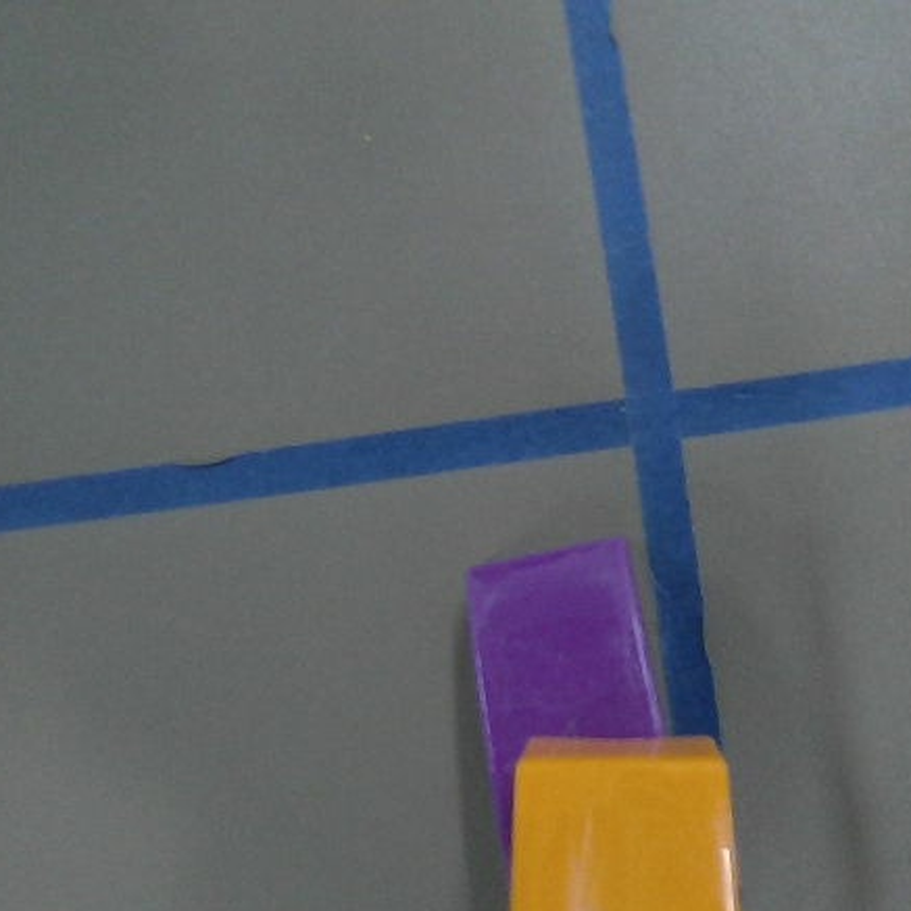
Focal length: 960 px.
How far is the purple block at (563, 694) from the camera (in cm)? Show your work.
Physical span ~ 3.2 cm
Edge pixels: (482, 710), (654, 678)
Span in the image = sqrt((654 - 482)**2 + (710 - 678)**2) = 175 px
Distance from the camera = focal length * physical span / span in the image = 960 * 3.2 / 175 = 17.6 cm
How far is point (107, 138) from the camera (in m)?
0.211
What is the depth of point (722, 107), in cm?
20.0
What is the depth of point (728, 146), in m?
0.199
